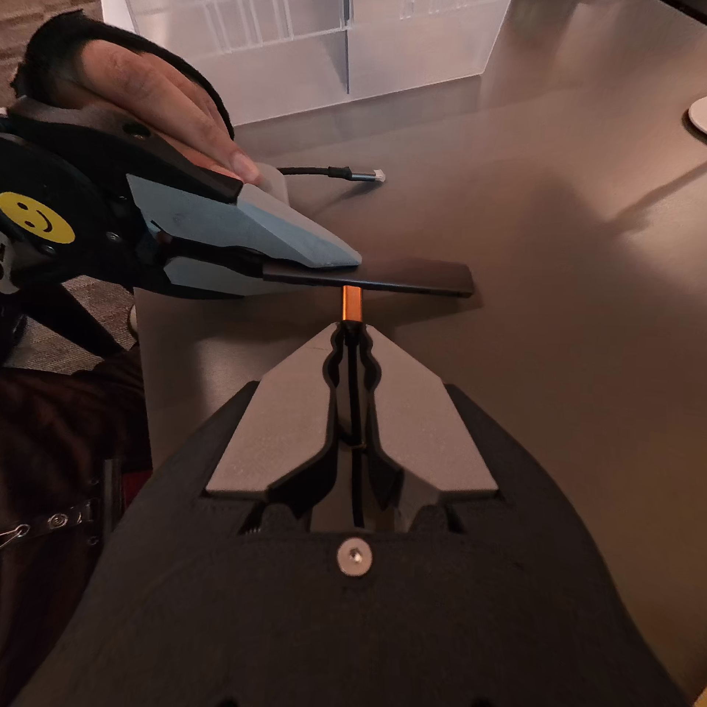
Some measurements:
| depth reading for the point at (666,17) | 0.309 m. |
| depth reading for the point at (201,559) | 0.050 m. |
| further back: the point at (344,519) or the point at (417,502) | The point at (344,519). |
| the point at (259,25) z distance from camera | 0.211 m. |
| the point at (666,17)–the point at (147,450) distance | 0.669 m. |
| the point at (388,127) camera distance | 0.259 m. |
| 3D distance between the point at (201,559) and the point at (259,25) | 0.315 m. |
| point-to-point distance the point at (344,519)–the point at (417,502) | 0.093 m. |
